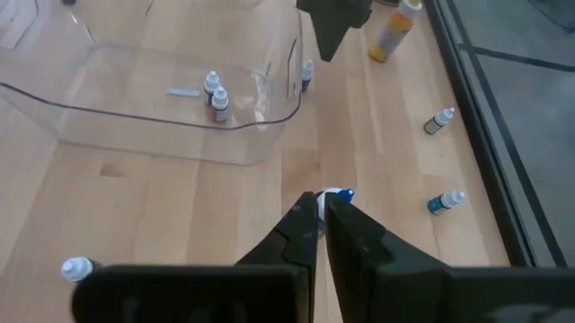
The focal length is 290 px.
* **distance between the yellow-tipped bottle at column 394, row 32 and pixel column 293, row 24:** 6.0 inches
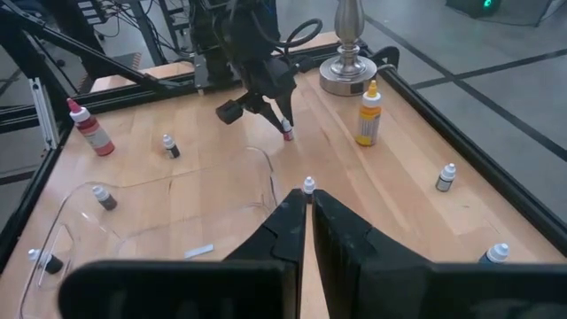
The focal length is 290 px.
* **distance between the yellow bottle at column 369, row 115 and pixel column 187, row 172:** 12.6 inches
